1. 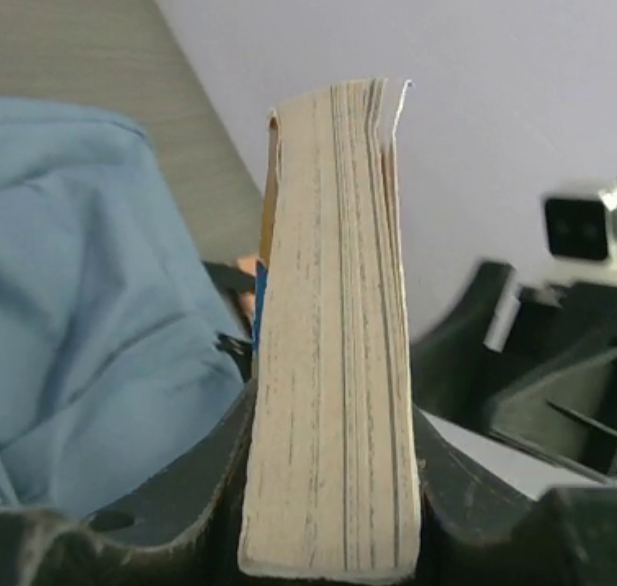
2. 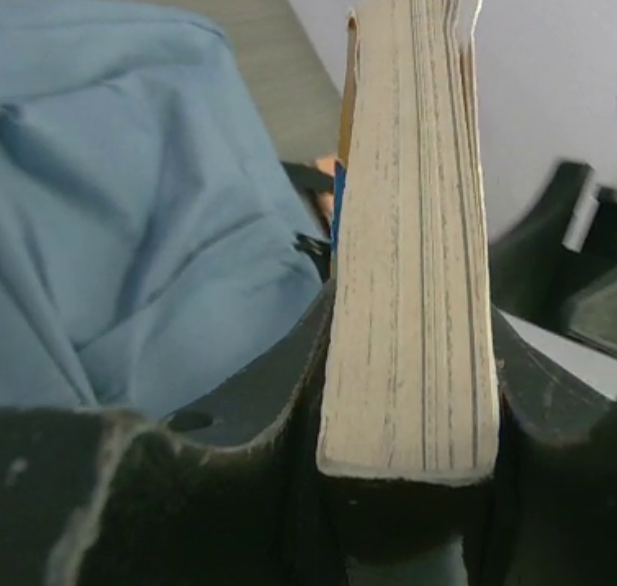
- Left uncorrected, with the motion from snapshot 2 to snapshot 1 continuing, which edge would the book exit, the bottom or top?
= bottom
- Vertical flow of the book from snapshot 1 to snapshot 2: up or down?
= up
